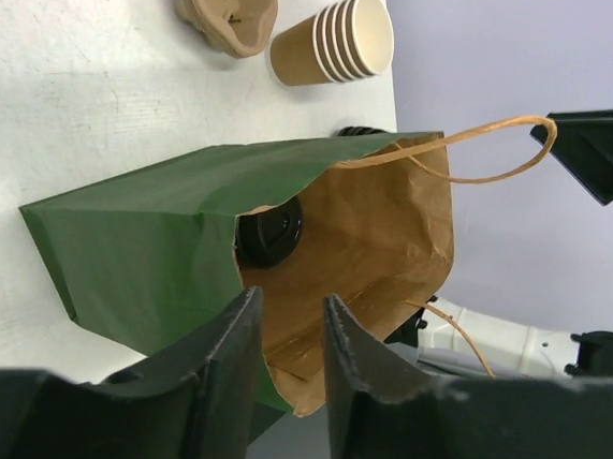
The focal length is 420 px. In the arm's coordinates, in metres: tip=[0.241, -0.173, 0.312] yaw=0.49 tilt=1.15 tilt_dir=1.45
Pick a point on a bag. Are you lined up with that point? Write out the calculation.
Bag: pixel (136, 243)
Spot straight below the gripper: (12, 262)
Error right in the picture ~ 0.004 m
Error up in the picture ~ 0.018 m
Picture right, in the arm's axes = (cos(yaw), sin(yaw)) = (cos(0.49), sin(0.49)) = (0.882, 0.471)
Picture up, in the arm's axes = (-sin(yaw), cos(yaw)) = (-0.471, 0.882)
Move = error right * picture right + error up * picture up = 0.004 * (0.882, 0.471) + 0.018 * (-0.471, 0.882) = (-0.005, 0.018) m
Goal = tip + move = (0.241, -0.173) + (-0.005, 0.018) = (0.236, -0.155) m
Length of the move = sqrt((-0.005)**2 + 0.018**2) = 0.019 m
Lined up (within 0.02 m)? 0.019 < 0.02, so yes
